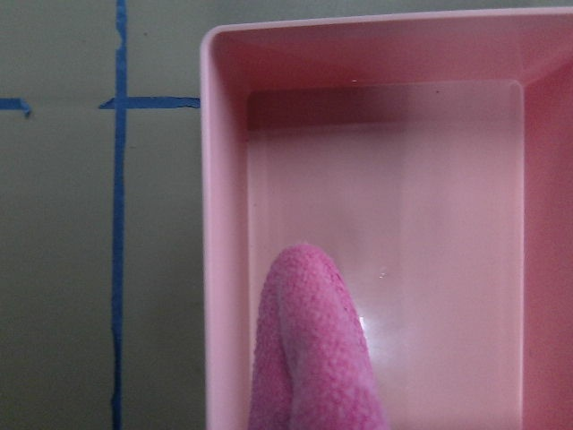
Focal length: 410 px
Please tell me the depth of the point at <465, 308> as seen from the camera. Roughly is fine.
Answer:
Approx. 341 mm.
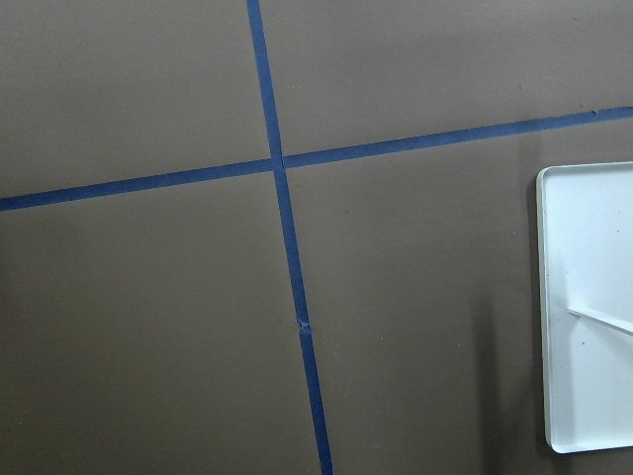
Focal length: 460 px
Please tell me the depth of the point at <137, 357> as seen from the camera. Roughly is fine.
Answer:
Approx. 369 mm.
